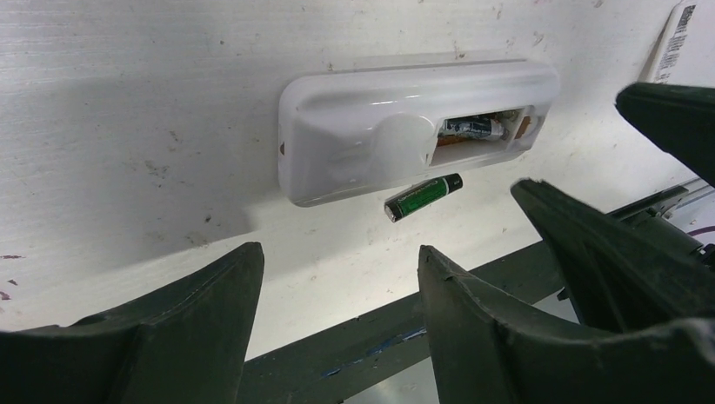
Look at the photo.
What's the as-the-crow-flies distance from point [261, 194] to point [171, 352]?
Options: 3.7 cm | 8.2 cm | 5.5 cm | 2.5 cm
8.2 cm

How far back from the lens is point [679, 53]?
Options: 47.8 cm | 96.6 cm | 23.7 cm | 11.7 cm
23.7 cm

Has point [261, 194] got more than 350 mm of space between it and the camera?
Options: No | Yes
No

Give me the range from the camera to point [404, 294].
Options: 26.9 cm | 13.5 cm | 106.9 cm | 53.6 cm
26.9 cm

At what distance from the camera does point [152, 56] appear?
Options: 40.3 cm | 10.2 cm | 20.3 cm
10.2 cm

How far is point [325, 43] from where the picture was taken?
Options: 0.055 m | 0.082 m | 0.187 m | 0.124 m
0.124 m

